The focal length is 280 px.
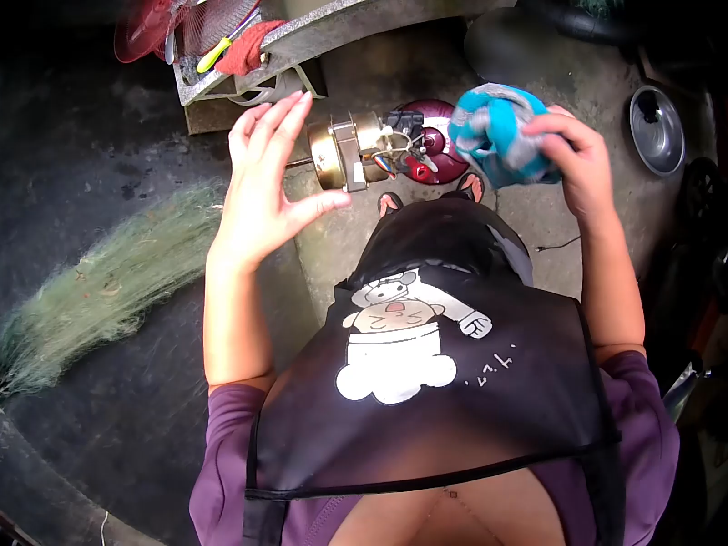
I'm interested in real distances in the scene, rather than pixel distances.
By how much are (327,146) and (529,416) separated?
284 mm

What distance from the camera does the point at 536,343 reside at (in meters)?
0.18

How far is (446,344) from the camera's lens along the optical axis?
198mm

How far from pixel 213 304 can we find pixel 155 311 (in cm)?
75.7

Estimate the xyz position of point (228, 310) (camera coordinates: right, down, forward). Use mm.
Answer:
(-143, 39, 271)

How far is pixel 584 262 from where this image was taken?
26.7 centimetres

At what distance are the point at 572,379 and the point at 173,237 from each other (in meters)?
0.95

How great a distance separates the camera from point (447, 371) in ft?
0.62

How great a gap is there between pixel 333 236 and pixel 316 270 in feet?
0.98

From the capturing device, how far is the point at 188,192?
2.746 ft

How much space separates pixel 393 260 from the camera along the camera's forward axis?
1.339 ft

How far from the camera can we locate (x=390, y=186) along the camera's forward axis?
4.338 feet

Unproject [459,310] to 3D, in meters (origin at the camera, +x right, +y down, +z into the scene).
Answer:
(0.079, 0.031, 0.221)

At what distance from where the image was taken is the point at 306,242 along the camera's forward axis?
64.48 inches

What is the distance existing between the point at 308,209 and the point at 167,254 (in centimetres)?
72.9

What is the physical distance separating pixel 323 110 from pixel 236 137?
46.89 inches

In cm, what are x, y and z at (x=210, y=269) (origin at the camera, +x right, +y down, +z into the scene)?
(-16.0, -0.4, 26.3)

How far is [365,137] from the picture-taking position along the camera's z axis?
24.7cm
